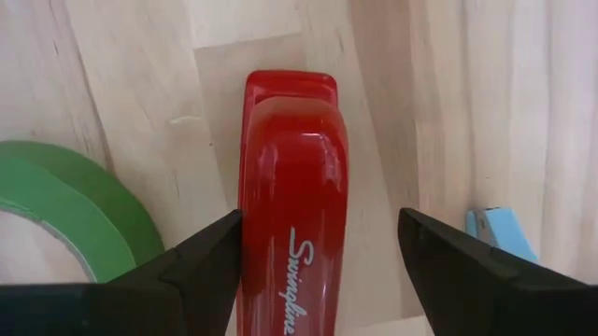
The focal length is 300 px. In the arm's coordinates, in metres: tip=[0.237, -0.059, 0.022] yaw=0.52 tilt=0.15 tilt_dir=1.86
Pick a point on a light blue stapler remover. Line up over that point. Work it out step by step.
Light blue stapler remover: at (492, 224)
Spot straight below the gripper: (326, 221)
Error right in the image ≈ 0.077 m
Error up in the image ≈ -0.009 m
Image right, in the arm's axes = (cos(yaw), sin(yaw)) = (cos(0.52), sin(0.52)) = (0.868, 0.497)
Image up, in the arm's axes = (-sin(yaw), cos(yaw)) = (-0.497, 0.868)
Move = error right × image right + error up × image up = 0.077 × (0.868, 0.497) + (-0.009) × (-0.497, 0.868) = (0.071, 0.030) m
Goal = tip + move = (0.237, -0.059) + (0.071, 0.030) = (0.308, -0.029) m
Length of the move = √(0.071² + 0.030²) = 0.077 m
Already lined up (within 0.02 m)? 0.077 ≥ 0.02, so no
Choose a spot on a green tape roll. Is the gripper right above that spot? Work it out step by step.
Green tape roll: at (59, 190)
Spot straight below the gripper: (326, 221)
Error right in the image ≈ -0.101 m
Error up in the image ≈ 0.009 m
Image right, in the arm's axes = (cos(yaw), sin(yaw)) = (cos(0.52), sin(0.52)) = (0.868, 0.497)
Image up, in the arm's axes = (-sin(yaw), cos(yaw)) = (-0.497, 0.868)
Move = error right × image right + error up × image up = -0.101 × (0.868, 0.497) + 0.009 × (-0.497, 0.868) = (-0.092, -0.042) m
Goal = tip + move = (0.237, -0.059) + (-0.092, -0.042) = (0.145, -0.101) m
Length of the move = √((-0.092)² + (-0.042)²) = 0.101 m
Lined up (within 0.02 m)? 0.101 ≥ 0.02, so no
